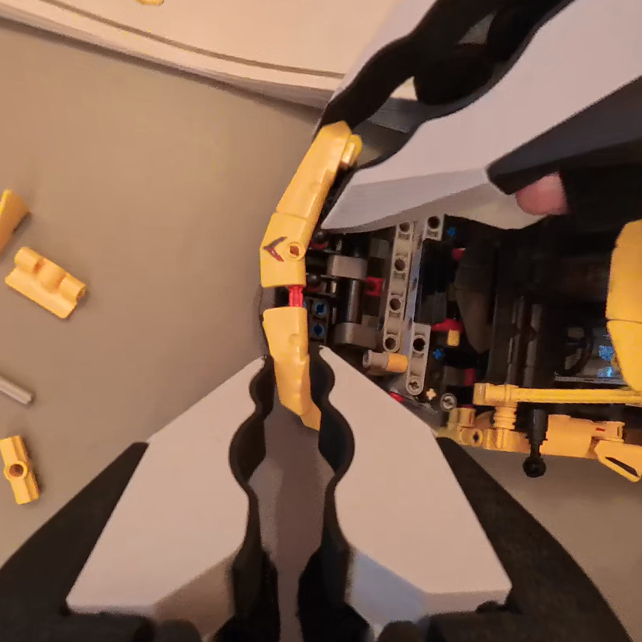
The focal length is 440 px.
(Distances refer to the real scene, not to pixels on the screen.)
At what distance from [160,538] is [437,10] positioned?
0.154 meters

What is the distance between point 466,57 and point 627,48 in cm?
6.4

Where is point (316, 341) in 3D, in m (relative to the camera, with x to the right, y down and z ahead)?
(-0.002, 0.009, 0.167)

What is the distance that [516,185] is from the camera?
12.7 cm

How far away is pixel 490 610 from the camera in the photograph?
0.058 metres

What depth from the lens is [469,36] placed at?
0.506 ft

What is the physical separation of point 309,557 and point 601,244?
16.6 centimetres

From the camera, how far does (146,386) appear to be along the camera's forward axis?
16.9cm

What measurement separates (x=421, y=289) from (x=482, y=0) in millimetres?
85

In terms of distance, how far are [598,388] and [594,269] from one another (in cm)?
4.4

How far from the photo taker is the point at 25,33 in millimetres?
179

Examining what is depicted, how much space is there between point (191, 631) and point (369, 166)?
0.133 m

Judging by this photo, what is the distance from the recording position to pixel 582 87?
0.110 m

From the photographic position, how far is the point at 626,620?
212 mm

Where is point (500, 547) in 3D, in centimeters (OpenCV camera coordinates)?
(2.9, 3.7, 6.8)

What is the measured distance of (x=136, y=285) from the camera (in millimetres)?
174

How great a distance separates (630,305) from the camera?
15.2 cm

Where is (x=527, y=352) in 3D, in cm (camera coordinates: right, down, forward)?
(7.6, 1.4, 16.9)
